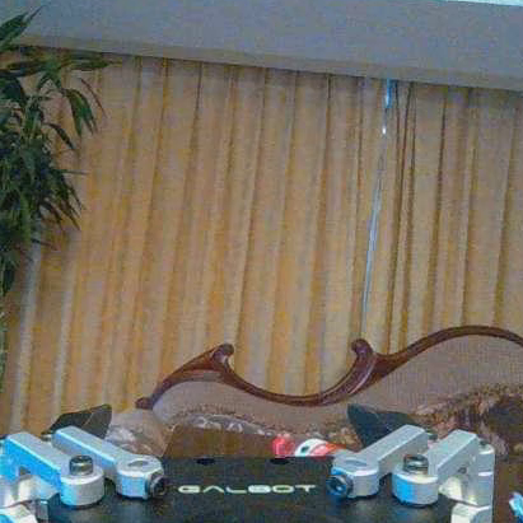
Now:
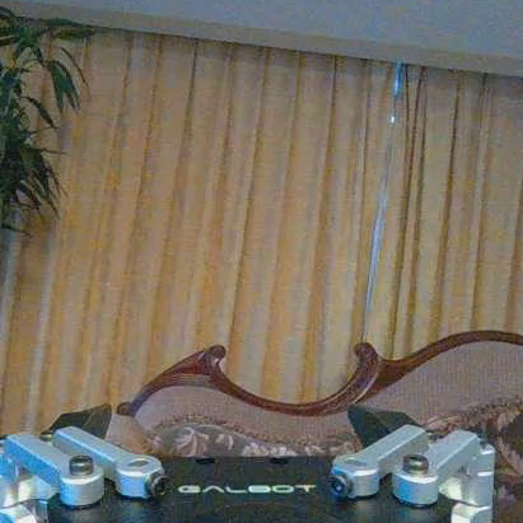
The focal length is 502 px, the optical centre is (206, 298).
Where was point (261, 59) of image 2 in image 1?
[260, 78]
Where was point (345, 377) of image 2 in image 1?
[343, 370]
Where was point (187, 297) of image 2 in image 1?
[197, 300]
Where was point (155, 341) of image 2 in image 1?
[169, 342]
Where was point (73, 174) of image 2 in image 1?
[90, 191]
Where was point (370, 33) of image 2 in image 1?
[360, 55]
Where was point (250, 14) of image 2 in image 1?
[249, 41]
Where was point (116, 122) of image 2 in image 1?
[128, 141]
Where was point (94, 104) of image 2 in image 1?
[109, 127]
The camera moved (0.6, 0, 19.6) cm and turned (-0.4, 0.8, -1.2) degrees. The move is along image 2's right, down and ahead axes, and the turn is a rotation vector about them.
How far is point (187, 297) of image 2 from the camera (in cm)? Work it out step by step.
In image 1: (197, 300)
Lens distortion: small
Corrected for the turn = (197, 300) rotated by (0.4, -0.8, 1.2) degrees = (190, 296)
Disparity in x = 190 − 187 = 3 px, too small to triangulate
Depth by eye ≈ 237.8 cm
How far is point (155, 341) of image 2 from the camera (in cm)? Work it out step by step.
In image 1: (169, 342)
Lens distortion: small
Corrected for the turn = (169, 342) rotated by (0.4, -0.8, 1.2) degrees = (161, 338)
Disparity in x = 161 − 155 = 6 px, too small to triangulate
Depth by eye ≈ 239.2 cm
